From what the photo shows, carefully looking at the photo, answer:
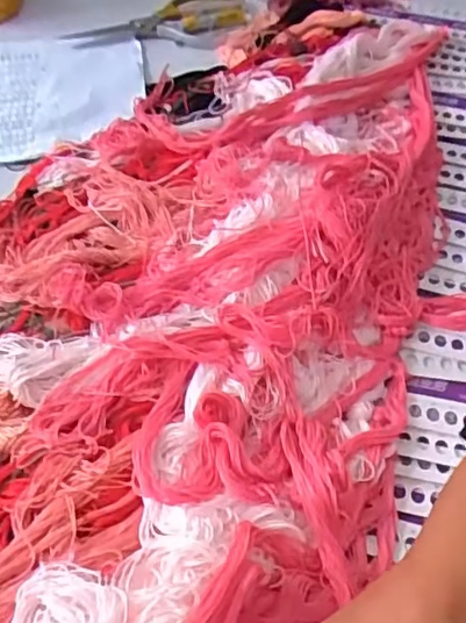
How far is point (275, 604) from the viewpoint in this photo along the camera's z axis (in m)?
0.40

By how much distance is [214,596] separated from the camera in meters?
0.36

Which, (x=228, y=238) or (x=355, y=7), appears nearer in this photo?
(x=228, y=238)

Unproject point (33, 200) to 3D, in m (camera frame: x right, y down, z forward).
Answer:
(-0.182, -0.101, 0.610)

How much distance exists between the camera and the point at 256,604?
39.1 centimetres

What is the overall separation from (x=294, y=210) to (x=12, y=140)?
0.32 metres

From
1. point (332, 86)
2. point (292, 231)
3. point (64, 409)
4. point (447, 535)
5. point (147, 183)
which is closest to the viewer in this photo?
point (447, 535)

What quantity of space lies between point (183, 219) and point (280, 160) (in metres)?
0.10

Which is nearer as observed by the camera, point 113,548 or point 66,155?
point 113,548

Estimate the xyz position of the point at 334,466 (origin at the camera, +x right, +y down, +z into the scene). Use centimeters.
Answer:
(6.8, 10.4, 43.8)

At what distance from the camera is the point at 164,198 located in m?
0.57

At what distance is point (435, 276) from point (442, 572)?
0.34 m

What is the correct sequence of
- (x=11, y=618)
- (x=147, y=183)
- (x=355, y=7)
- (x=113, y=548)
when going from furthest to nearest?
(x=355, y=7), (x=147, y=183), (x=113, y=548), (x=11, y=618)

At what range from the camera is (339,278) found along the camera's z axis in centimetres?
51.9

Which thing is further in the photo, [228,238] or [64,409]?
[228,238]

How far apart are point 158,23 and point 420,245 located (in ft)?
1.46

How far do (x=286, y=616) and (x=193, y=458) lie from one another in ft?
0.37

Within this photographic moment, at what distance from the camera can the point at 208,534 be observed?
1.264 ft

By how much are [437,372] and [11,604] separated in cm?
34.5

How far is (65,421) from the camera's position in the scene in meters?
0.45

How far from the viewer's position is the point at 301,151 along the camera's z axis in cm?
60.0

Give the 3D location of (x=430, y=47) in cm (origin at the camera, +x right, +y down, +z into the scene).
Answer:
(22.7, -30.2, 76.7)

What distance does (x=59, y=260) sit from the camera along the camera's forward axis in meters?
0.53
